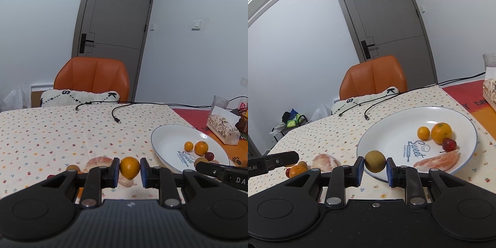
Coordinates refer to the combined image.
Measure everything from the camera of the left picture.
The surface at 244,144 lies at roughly 0.442 meters from the camera.
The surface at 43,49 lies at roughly 1.249 meters from the camera.
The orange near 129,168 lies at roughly 0.145 meters from the camera.
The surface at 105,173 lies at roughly 0.108 meters from the camera.
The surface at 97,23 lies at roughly 1.307 meters from the camera.
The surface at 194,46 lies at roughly 0.945 meters from the camera.
